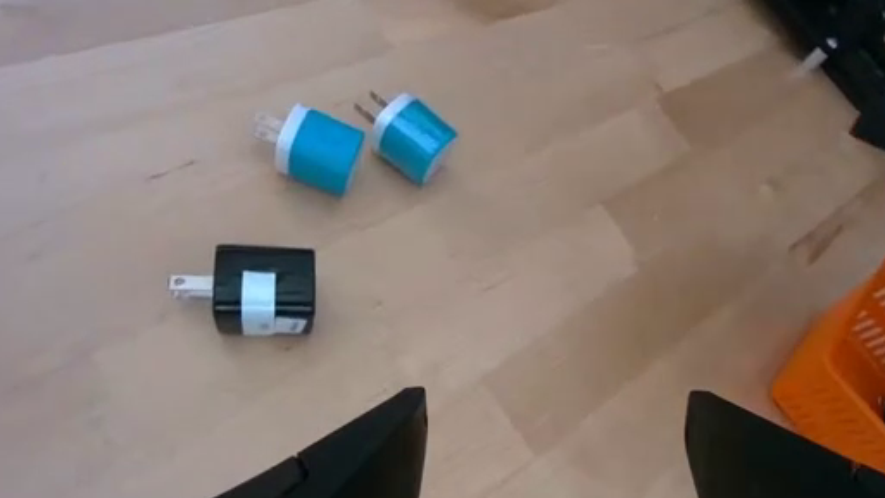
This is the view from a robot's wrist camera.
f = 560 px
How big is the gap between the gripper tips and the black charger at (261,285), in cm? Approx. 15.9 cm
